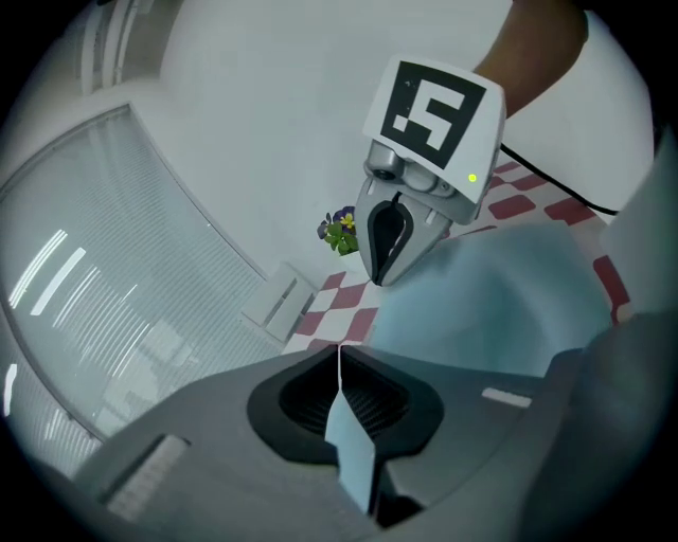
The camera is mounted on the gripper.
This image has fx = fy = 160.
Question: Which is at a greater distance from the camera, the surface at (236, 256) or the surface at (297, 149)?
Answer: the surface at (236, 256)

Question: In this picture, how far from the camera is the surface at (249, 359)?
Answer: 596 mm

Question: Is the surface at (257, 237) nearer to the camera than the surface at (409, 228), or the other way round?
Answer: the surface at (409, 228)

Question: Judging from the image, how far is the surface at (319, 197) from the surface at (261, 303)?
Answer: 531 mm

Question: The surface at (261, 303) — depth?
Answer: 670 mm

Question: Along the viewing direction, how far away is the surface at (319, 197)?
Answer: 640 mm

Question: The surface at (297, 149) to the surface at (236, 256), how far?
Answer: 541 mm

